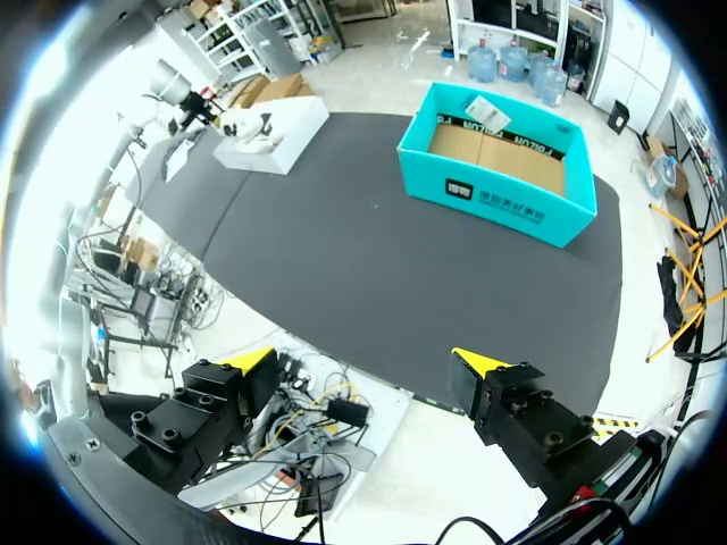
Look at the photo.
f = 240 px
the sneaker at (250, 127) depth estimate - 0.60 m
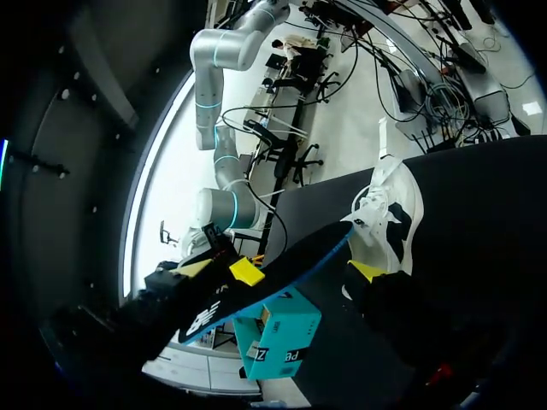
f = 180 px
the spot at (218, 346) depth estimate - 2.52 m
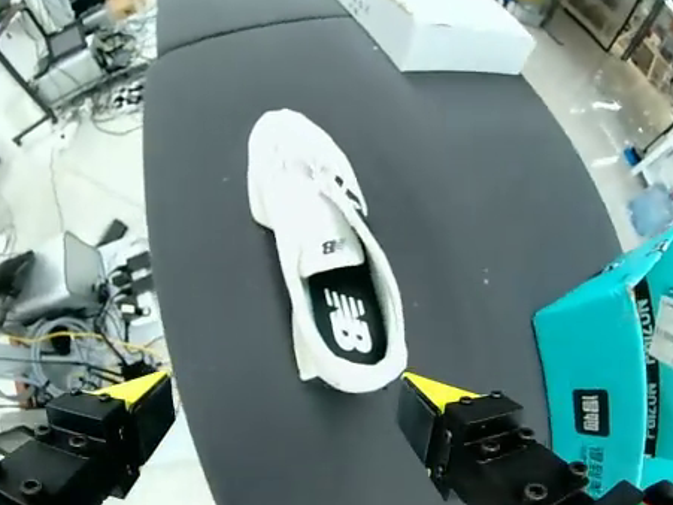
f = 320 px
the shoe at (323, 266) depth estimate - 0.23 m
